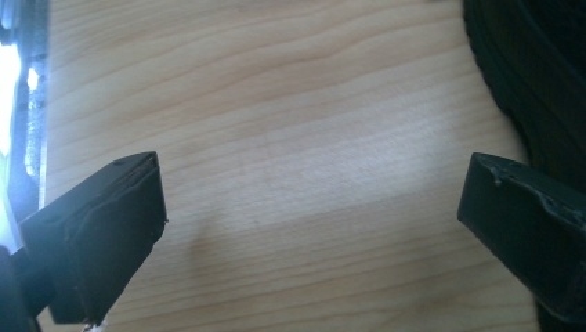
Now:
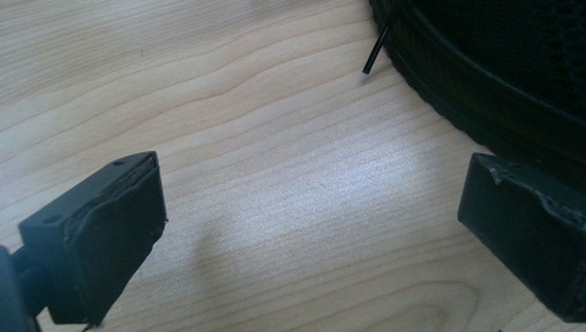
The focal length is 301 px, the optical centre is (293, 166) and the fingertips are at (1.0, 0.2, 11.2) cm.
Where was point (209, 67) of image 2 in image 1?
[309, 29]
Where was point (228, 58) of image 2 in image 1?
[329, 23]
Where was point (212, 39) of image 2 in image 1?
[310, 2]
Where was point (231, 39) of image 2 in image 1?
[330, 4]
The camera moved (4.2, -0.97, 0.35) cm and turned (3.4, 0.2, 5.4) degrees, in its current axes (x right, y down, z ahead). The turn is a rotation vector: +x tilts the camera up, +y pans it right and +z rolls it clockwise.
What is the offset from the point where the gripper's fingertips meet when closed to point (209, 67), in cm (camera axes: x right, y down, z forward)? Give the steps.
In image 1: (309, 29)
Lens distortion: small
Corrected for the turn = (309, 29) rotated by (-3.4, -0.2, -5.4) degrees = (296, 49)
Parallax in x = 296 - 209 = 87 px
Pixels from centre = 296 - 293 = 3 px
Depth = (focal length · move right - pixels from centre · move ahead) / parallax = (301 · 4.2 - 3 · 0.35) / 87 = (1264.2 - 1.05) / 87 = 1263.15 / 87 = 14.5 cm
Right of the camera = (x - centre x) · depth / focal length = (209 - 293) · 14.5 / 301 = -4.0 cm
Down from the camera = (y - centre y) · depth / focal length = (67 - 166) · 14.5 / 301 = -4.8 cm
From the fingertips = (right, down, depth) - fingertips = (-4.0, -4.8, 14.5) - (1.0, 0.2, 11.2) = (-5.0, -5.0, 3.3) cm
Between the fingers? no
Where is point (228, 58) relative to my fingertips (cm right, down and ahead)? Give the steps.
In image 1: (329, 23)
Lens distortion: small
Corrected for the turn = (329, 23) rotated by (-3.4, -0.2, -5.4) degrees = (315, 42)
Parallax in x = 315 - 228 = 87 px
Pixels from centre = 315 - 293 = 22 px
Depth = (focal length · move right - pixels from centre · move ahead) / parallax = (301 · 4.2 - 22 · 0.35) / 87 = (1264.2 - 7.7) / 87 = 1256.5 / 87 = 14.4 cm
Right of the camera = (x - centre x) · depth / focal length = (228 - 293) · 14.4 / 301 = -3.1 cm
Down from the camera = (y - centre y) · depth / focal length = (58 - 166) · 14.4 / 301 = -5.2 cm
From the fingertips = (right, down, depth) - fingertips = (-3.1, -5.2, 14.4) - (1.0, 0.2, 11.2) = (-4.1, -5.4, 3.2) cm
Between the fingers? no
